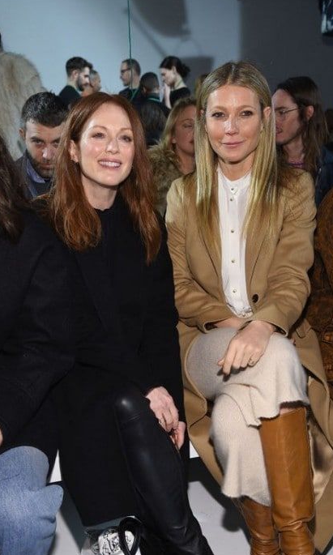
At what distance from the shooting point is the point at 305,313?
2888mm

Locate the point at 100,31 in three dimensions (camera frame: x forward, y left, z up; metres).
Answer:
(5.33, 0.42, 1.59)

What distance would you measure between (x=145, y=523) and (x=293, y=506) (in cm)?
42

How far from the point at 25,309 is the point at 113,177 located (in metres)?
0.61

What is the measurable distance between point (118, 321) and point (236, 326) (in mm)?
394

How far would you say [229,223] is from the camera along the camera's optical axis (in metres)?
2.79

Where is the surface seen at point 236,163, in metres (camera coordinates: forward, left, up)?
(2.80, -0.24, 0.39)

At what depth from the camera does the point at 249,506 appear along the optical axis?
2437 millimetres

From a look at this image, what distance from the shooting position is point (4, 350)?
2.16 m

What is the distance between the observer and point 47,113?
3886 millimetres

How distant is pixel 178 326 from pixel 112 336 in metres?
0.38

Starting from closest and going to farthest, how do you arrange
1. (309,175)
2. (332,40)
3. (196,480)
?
1. (309,175)
2. (196,480)
3. (332,40)

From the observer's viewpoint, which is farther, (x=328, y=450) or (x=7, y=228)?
(x=328, y=450)

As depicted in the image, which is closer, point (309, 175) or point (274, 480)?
point (274, 480)

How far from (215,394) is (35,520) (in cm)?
83

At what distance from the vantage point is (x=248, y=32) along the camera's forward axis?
5844 millimetres

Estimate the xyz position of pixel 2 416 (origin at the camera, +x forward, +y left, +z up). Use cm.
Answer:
(200, 40, -34)

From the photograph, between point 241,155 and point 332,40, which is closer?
point 241,155

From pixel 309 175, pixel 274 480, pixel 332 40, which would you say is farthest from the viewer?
pixel 332 40

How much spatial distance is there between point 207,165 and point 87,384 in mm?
888

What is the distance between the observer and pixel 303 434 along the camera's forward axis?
2398 millimetres

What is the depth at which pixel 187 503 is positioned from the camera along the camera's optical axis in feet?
7.38

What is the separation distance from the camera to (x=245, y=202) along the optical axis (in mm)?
2783
